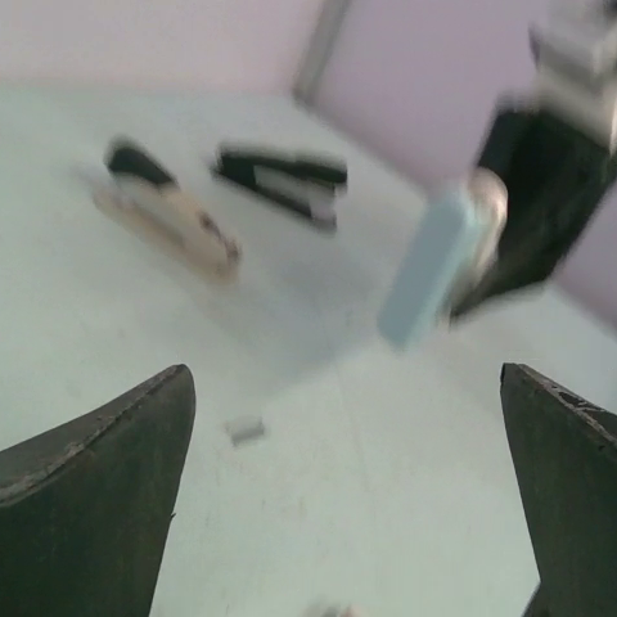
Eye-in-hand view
- Is the beige stapler at pixel x=172, y=219 further left than the gripper is? Yes or no? Don't guess: give "missing" if it isn't shown.
- Yes.
